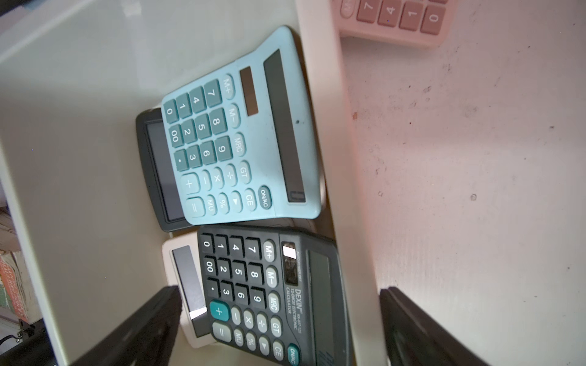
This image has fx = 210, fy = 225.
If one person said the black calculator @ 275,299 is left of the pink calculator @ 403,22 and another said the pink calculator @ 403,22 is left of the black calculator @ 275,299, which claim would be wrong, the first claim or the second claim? the second claim
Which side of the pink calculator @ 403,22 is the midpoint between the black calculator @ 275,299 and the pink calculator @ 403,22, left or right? left
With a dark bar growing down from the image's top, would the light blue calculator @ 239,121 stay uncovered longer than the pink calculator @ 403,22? yes
